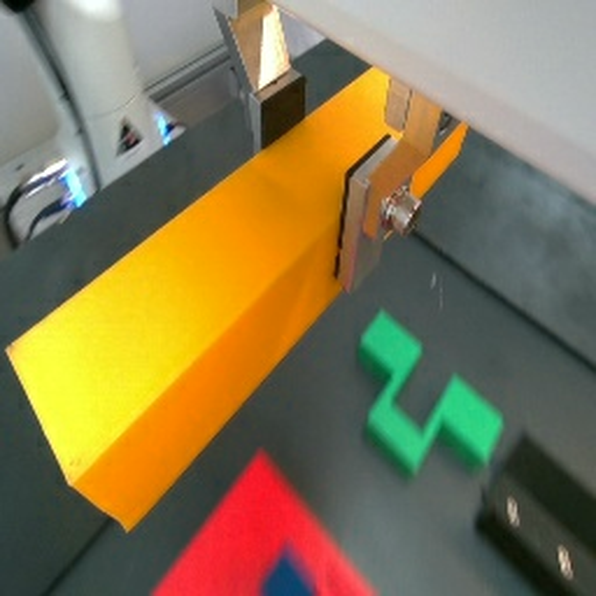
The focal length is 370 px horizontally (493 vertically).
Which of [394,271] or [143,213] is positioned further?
[394,271]

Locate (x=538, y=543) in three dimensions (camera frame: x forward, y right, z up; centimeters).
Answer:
(35.4, 24.3, -17.9)

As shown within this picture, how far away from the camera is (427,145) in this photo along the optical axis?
0.110 m

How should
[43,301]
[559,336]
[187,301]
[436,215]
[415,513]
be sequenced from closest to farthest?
1. [187,301]
2. [43,301]
3. [415,513]
4. [559,336]
5. [436,215]

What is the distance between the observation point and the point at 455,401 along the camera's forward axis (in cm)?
39.8

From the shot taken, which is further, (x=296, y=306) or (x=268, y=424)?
(x=268, y=424)

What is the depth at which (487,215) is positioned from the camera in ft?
1.662

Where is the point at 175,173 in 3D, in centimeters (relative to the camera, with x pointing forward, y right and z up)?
(39.6, -12.5, 10.4)

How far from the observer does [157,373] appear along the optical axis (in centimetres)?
9.9

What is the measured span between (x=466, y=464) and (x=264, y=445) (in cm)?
22.2

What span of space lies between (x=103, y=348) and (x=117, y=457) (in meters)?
0.024

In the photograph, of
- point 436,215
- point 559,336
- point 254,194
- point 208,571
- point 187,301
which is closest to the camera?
point 187,301

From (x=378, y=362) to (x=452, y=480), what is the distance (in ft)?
0.401

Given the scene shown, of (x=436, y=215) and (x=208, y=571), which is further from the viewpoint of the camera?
(x=436, y=215)

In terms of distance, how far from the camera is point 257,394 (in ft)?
1.424

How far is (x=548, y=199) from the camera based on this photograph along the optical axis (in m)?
0.469

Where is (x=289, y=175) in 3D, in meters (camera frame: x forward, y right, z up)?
(0.142, 0.000, 0.036)

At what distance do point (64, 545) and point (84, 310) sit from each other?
327mm

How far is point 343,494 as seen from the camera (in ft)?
1.250

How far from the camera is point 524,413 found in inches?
16.72

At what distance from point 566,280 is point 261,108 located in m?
0.487

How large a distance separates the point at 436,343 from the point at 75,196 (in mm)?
512

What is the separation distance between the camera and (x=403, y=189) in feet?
0.395
